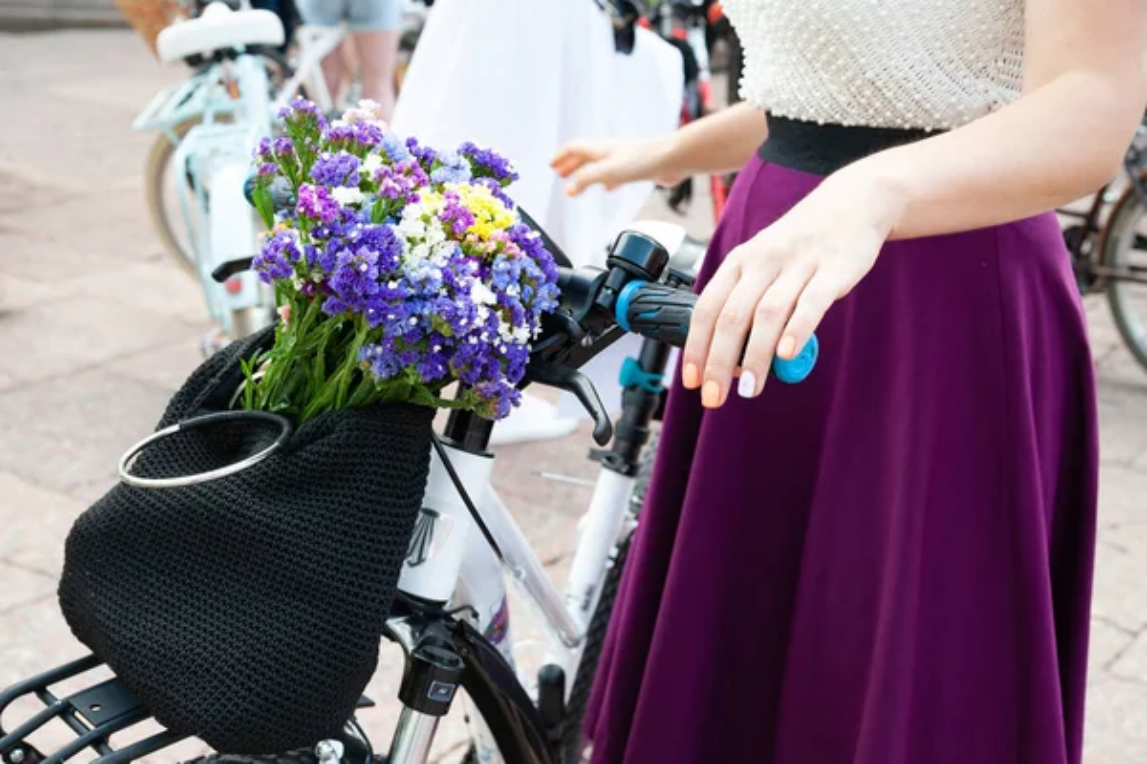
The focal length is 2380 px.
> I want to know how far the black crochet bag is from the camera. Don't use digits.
One hundred fifty-nine centimetres.
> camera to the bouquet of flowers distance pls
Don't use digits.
One hundred fifty-nine centimetres.
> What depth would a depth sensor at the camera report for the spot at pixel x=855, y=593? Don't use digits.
One hundred ninety centimetres.
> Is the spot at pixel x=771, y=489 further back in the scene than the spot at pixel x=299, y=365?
Yes.
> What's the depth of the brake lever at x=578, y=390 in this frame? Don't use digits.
One hundred sixty-nine centimetres.
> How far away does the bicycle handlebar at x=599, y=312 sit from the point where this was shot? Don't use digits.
One hundred seventy-three centimetres.
